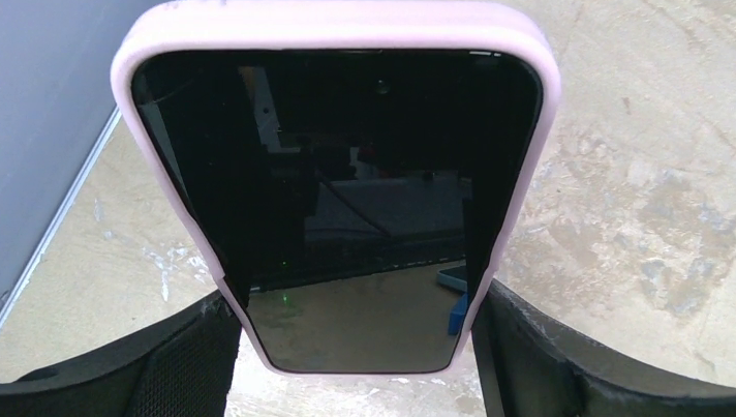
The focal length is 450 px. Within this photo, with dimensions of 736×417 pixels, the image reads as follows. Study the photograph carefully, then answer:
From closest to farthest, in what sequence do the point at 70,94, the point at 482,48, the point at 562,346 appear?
the point at 482,48 < the point at 562,346 < the point at 70,94

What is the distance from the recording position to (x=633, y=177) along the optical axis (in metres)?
0.281

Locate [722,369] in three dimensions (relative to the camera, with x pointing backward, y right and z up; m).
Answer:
(-0.276, 0.233, -0.106)

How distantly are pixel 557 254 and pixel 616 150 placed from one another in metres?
0.078

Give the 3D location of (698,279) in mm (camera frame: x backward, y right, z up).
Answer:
(-278, 217, -47)

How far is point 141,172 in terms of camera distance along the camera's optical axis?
28.4cm

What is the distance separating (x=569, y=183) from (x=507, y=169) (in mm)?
224

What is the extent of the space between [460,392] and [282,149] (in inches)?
9.66

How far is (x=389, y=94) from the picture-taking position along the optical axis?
2.87 inches

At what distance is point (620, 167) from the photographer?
0.923ft

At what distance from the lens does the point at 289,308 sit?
0.402 feet

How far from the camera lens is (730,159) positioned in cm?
28.1

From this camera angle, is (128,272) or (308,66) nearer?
(308,66)

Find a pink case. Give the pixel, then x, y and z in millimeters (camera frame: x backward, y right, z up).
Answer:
(338, 26), at (-67, -4, 27)

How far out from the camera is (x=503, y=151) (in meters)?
0.080

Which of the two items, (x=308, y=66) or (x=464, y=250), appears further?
(x=464, y=250)

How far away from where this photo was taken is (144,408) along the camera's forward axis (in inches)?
3.40

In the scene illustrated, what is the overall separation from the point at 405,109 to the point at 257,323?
0.268 feet
